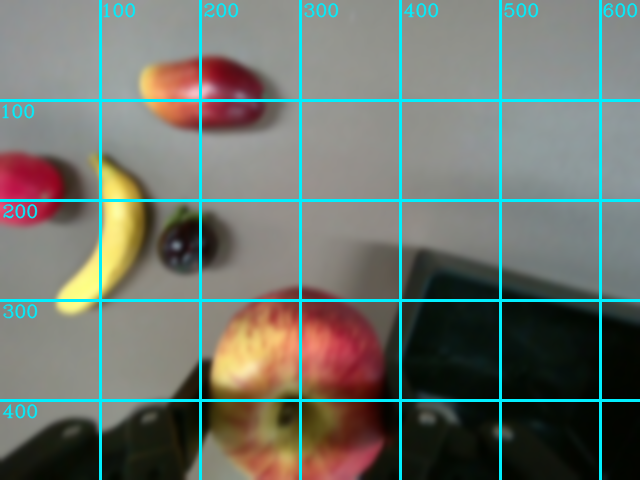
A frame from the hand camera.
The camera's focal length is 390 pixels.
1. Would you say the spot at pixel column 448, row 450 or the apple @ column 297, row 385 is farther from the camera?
the apple @ column 297, row 385
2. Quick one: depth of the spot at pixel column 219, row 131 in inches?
15.9 inches
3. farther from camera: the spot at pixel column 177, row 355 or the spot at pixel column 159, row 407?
the spot at pixel column 177, row 355
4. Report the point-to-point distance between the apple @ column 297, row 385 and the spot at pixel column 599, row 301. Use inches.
13.8 inches
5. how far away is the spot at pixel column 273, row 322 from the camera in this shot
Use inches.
5.3 inches
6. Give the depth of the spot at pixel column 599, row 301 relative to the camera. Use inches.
14.1 inches
